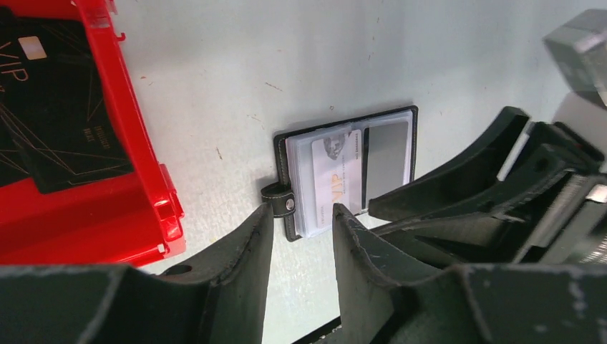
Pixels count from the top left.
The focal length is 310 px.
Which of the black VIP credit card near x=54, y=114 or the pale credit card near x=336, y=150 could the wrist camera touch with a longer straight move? the pale credit card
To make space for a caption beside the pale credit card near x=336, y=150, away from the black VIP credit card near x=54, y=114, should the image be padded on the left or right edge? right
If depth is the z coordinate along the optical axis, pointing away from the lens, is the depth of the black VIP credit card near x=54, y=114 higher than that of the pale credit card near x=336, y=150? no
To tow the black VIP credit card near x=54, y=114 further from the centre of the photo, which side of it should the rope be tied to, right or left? left
